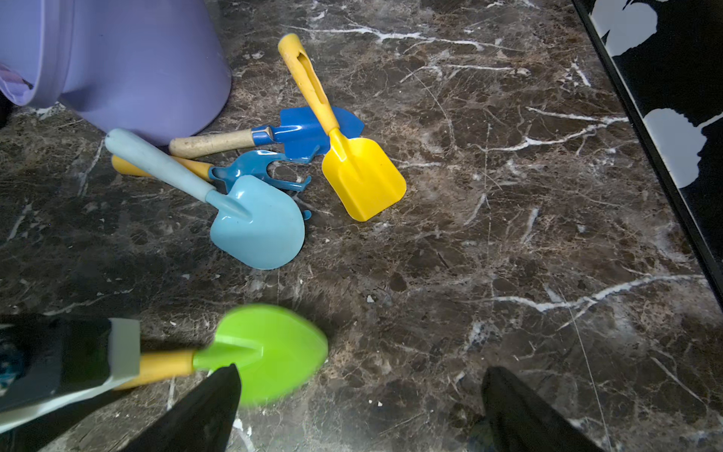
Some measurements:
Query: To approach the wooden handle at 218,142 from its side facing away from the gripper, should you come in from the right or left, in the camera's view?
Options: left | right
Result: left
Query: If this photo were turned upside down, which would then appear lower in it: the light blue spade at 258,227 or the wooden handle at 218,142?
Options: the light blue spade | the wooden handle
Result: the wooden handle
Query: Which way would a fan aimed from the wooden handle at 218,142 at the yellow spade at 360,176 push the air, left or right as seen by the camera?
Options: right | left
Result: right
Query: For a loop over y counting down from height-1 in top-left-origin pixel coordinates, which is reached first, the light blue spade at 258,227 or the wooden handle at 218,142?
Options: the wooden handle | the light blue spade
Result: the light blue spade
